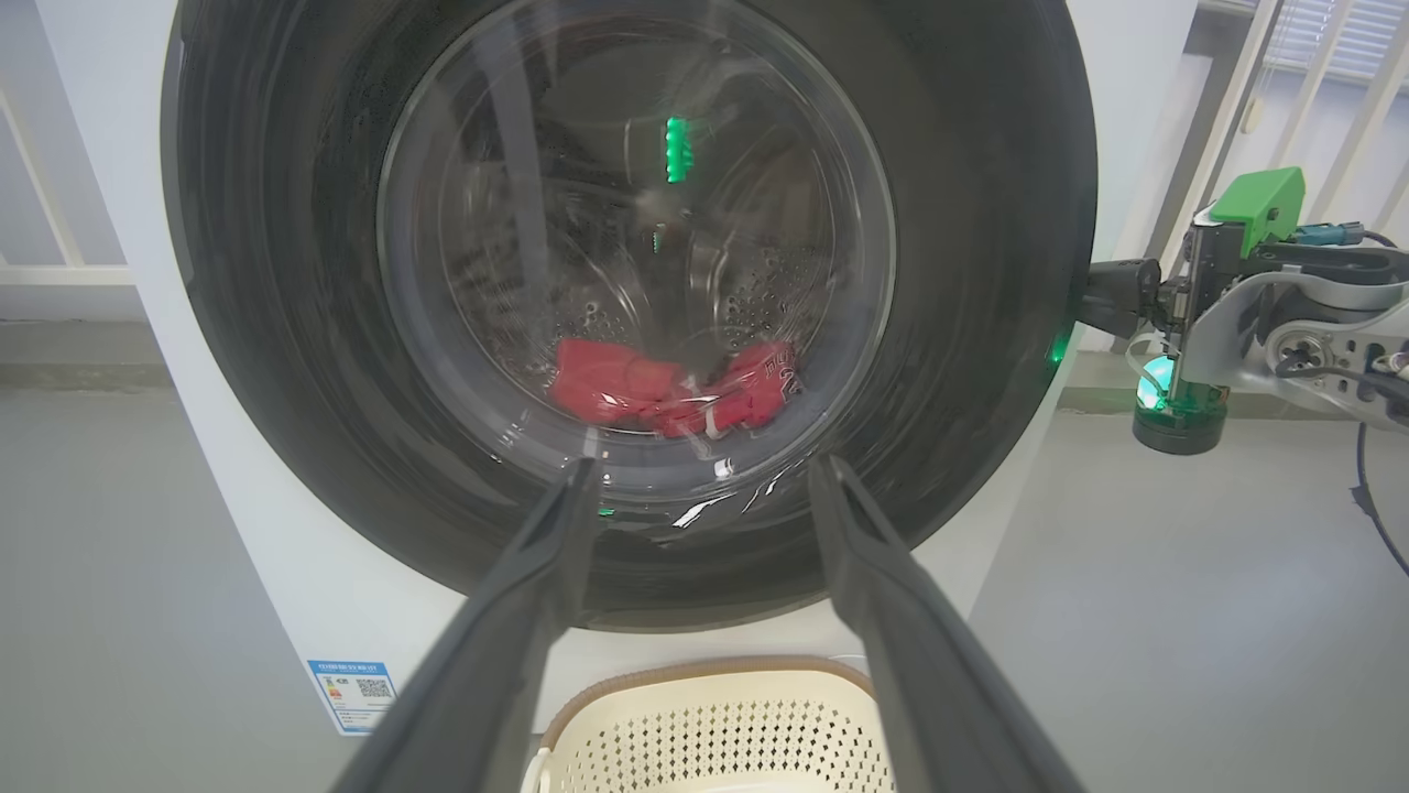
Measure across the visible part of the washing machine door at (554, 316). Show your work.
Real size: about 47.6 cm
Opposite edges: (196, 316), (1067, 316)
Size in pixels = 1067 - 196 = 871 px
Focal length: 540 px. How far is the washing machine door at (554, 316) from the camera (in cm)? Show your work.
Distance = focal length * real size / size in pixels = 540 * 47.6 / 871 = 29.5 cm
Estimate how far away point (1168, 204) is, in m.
1.269
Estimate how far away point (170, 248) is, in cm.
28.8
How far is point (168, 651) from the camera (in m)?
0.619
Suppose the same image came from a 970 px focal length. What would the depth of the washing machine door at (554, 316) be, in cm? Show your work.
Distance = focal length * real size / size in pixels = 970 * 47.6 / 871 = 53.0 cm
